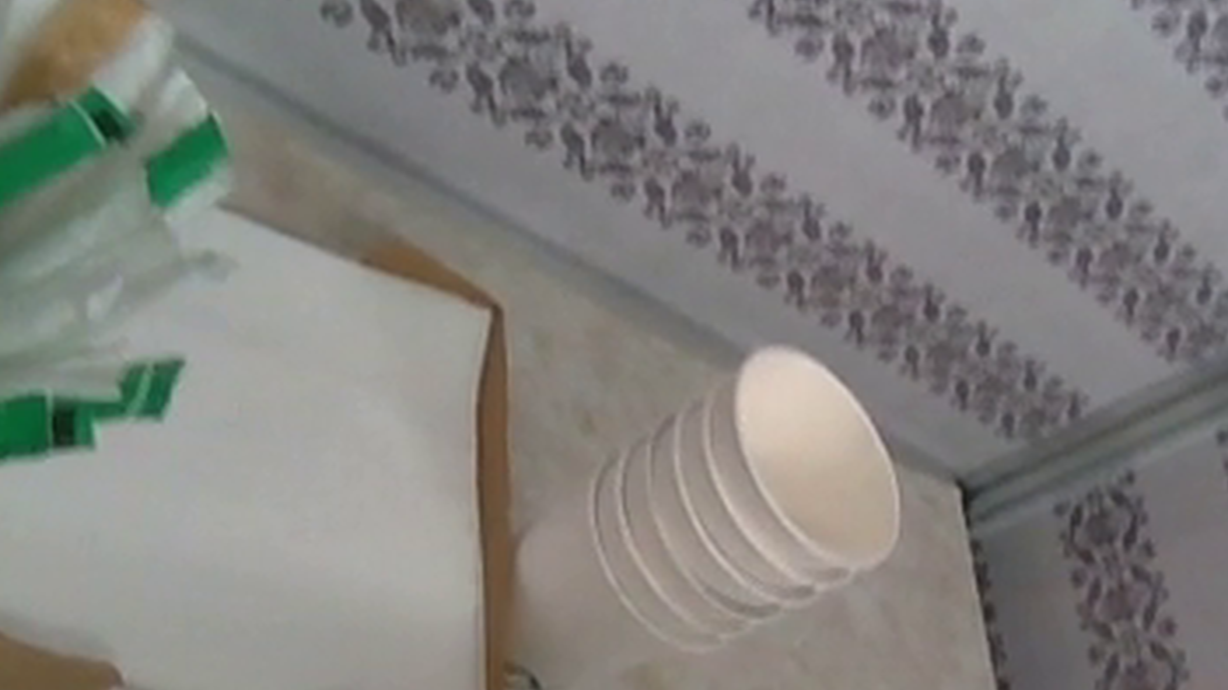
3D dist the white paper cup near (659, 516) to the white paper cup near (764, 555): 1.7 inches
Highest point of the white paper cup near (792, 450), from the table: 7.5 inches
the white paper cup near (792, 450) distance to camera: 20.6 inches
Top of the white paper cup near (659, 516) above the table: 6.1 inches
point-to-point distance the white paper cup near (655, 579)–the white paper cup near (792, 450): 2.8 inches
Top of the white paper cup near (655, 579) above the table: 5.3 inches
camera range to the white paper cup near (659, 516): 19.6 inches
